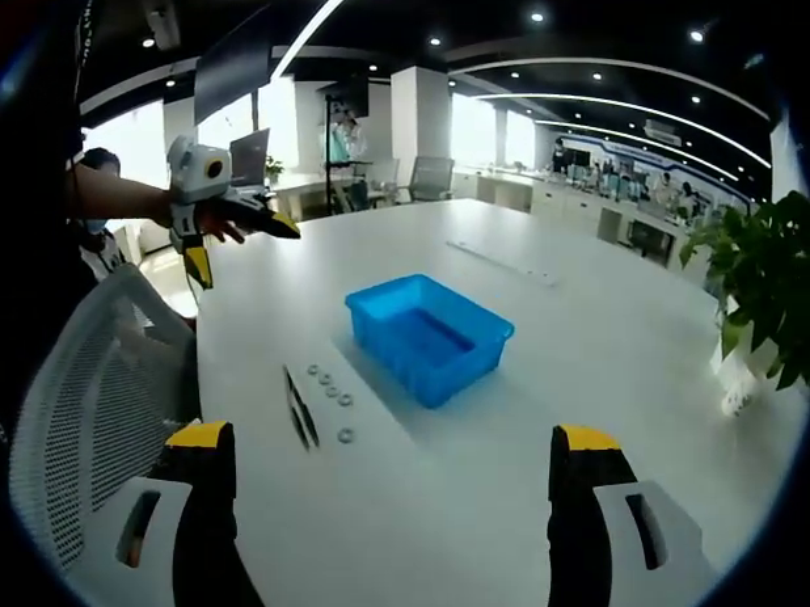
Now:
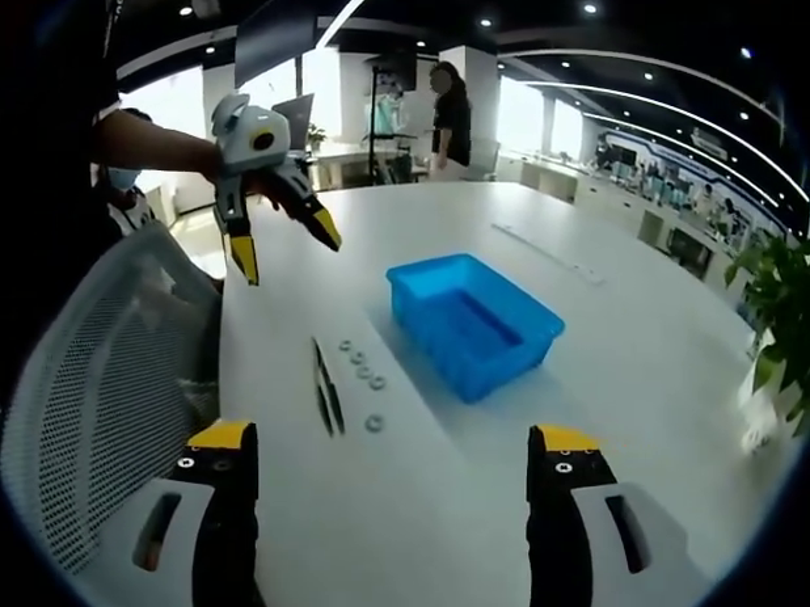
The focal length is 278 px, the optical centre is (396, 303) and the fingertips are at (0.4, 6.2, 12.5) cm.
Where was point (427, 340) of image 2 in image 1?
[388, 356]
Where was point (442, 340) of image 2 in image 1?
[401, 355]
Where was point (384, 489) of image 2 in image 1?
[360, 493]
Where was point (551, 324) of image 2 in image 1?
[501, 329]
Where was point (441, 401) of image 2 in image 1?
[404, 410]
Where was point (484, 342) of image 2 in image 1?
[440, 352]
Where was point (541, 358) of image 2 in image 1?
[497, 361]
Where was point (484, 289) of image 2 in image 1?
[438, 304]
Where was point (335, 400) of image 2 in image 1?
[308, 419]
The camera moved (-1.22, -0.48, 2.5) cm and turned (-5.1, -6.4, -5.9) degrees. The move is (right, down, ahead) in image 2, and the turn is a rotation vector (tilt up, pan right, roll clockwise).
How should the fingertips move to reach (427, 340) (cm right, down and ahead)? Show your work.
Same point in image 1: (388, 356)
Lens distortion: too large to triangulate
Estimated depth ≈ 26.4 cm
Right of the camera = (x − centre x) × depth ÷ focal length = (427 − 396) × 26.4 ÷ 278 = 2.9 cm
Down from the camera = (y − centre y) × depth ÷ focal length = (340 − 303) × 26.4 ÷ 278 = 3.5 cm
From the fingertips = (right, down, depth) − fingertips = (2.9, 3.5, 26.4) − (0.4, 6.2, 12.5) = (2.5, -2.7, 13.9) cm
Between the fingers? no
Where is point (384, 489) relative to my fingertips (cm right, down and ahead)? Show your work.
Same point in image 1: (360, 493)
Lens distortion: too large to triangulate
Estimated depth ≈ 16.3 cm
Right of the camera ≈ -0.8 cm
Down from the camera ≈ 13.1 cm
From the fingertips = (right, down, depth) − fingertips = (-0.8, 13.1, 16.3) − (0.4, 6.2, 12.5) = (-1.2, 6.9, 3.8) cm
Between the fingers? no
